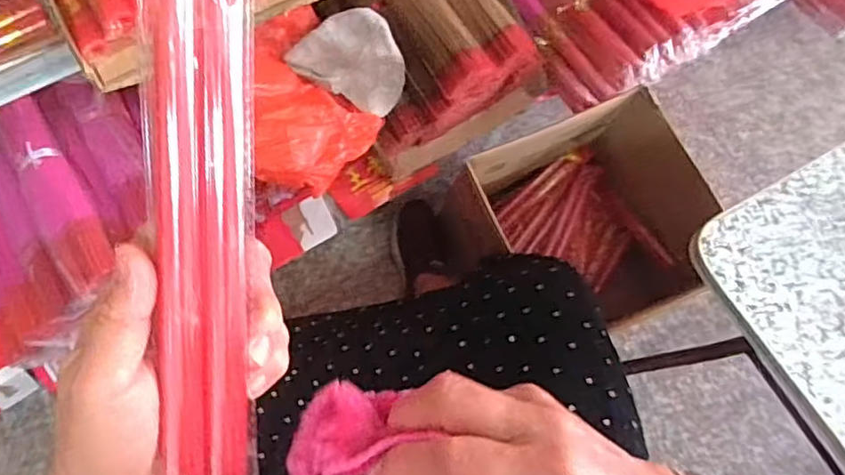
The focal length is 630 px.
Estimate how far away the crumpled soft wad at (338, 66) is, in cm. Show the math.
Opposite edges: (294, 44), (398, 104)
Physical size ≈ 17.8 cm
Size in the image = sqrt((398 - 294)^2 + (104 - 44)^2) = 120 px
Depth = focal length * physical size / size in the image = 630 * 17.8 / 120 = 93.5 cm
